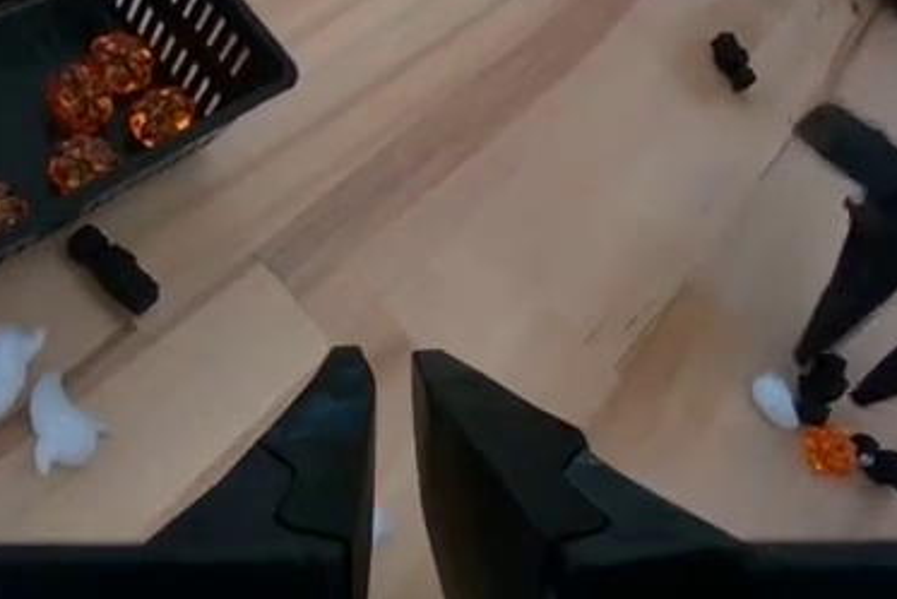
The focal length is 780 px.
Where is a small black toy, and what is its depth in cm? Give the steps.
Location: (97, 251)
Opposite edges: (75, 232), (152, 304)
Size in the image = √((152 − 75)² + (304 − 232)²) = 105 px
Physical size ≈ 3.6 cm
Distance from the camera = focal length × physical size / size in the image = 780 × 3.6 / 105 = 26.7 cm
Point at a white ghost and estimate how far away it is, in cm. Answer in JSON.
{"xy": [6, 347], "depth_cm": 23.4}
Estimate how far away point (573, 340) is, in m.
0.330
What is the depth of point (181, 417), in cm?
25.5
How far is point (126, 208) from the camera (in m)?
0.276
